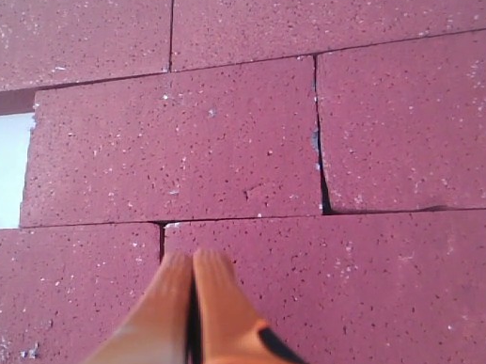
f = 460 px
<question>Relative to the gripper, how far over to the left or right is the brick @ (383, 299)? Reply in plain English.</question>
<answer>Just about 114 millimeters to the right.</answer>
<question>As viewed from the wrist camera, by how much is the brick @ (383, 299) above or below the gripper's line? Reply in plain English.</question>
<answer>Jog 103 millimeters down.</answer>
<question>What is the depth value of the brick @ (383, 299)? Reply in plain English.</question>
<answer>About 280 millimeters.</answer>
